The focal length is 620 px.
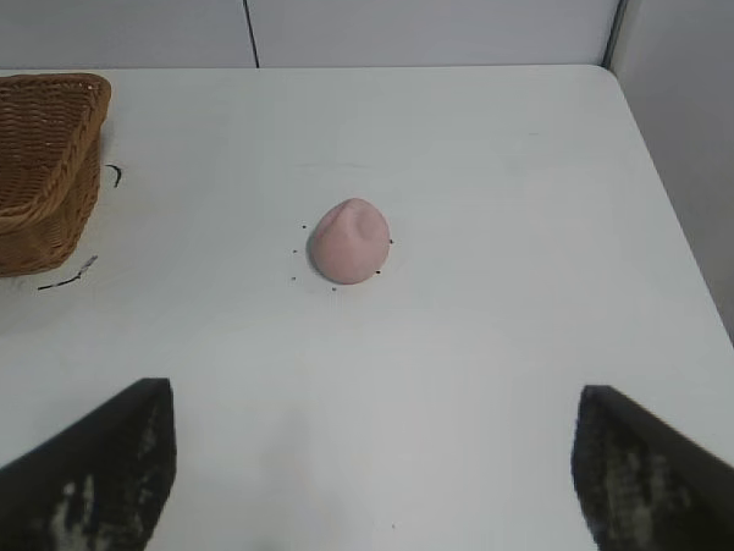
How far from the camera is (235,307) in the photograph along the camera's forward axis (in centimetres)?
46.2

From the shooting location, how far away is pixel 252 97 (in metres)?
0.659

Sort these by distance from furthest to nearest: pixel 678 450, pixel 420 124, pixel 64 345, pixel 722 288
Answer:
pixel 722 288 > pixel 420 124 > pixel 64 345 > pixel 678 450

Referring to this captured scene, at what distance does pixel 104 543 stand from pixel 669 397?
1.285ft

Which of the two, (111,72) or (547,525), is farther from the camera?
(111,72)

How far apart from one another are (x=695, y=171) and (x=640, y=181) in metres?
0.203

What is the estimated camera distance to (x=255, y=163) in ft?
1.902

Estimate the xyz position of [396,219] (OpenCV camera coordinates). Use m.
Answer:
(0.025, -0.047, 0.521)

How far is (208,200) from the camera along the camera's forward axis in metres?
0.545

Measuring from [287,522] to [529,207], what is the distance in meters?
0.319

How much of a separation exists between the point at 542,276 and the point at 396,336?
0.126 m

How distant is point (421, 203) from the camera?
534 millimetres

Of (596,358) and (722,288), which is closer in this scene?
(596,358)

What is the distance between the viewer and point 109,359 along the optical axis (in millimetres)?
434

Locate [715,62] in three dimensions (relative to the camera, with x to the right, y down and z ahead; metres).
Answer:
(0.342, -0.209, 0.613)

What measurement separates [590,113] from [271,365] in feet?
1.361

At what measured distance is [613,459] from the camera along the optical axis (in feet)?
0.347

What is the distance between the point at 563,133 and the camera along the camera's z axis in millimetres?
601

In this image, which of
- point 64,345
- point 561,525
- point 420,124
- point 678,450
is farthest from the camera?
point 420,124

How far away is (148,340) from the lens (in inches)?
17.49

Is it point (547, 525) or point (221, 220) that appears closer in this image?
point (547, 525)

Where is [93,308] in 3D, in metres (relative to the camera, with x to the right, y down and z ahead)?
(-0.200, 0.024, 0.465)

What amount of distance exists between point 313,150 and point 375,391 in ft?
0.887
